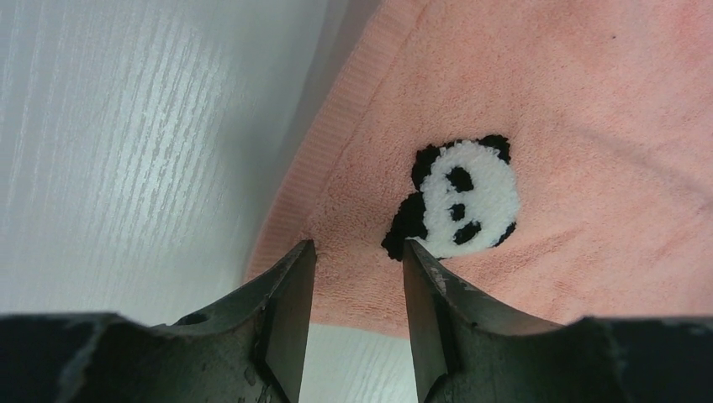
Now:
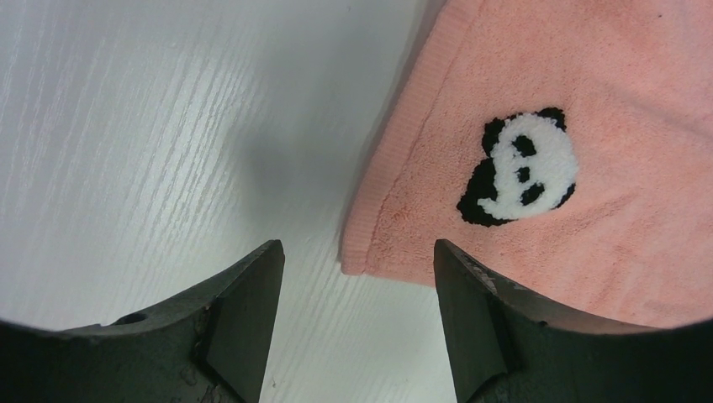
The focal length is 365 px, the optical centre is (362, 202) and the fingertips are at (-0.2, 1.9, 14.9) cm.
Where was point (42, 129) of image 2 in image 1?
out of view
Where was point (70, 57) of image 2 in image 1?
out of view
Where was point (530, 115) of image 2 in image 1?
[470, 143]
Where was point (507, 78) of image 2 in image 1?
[446, 100]
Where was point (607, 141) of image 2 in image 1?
[556, 174]
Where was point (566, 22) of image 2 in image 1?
[516, 39]
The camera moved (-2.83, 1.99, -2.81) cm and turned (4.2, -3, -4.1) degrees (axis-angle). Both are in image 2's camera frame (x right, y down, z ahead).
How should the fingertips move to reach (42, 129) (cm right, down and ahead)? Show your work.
Match in image 1: out of view, so can't triangulate
Depth ≈ 13.8 cm
Right of the camera ≈ -12.3 cm
Down from the camera ≈ -2.8 cm
Offset = (right, down, depth) - fingertips = (-12.3, -2.8, 13.8) - (-0.2, 1.9, 14.9) = (-12.1, -4.7, -1.1) cm
Between the fingers? no
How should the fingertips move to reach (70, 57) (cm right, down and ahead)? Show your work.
Match in image 1: out of view, so can't triangulate
Depth ≈ 13.4 cm
Right of the camera ≈ -10.9 cm
Down from the camera ≈ -5.4 cm
Offset = (right, down, depth) - fingertips = (-10.9, -5.4, 13.4) - (-0.2, 1.9, 14.9) = (-10.7, -7.3, -1.5) cm
Between the fingers? no
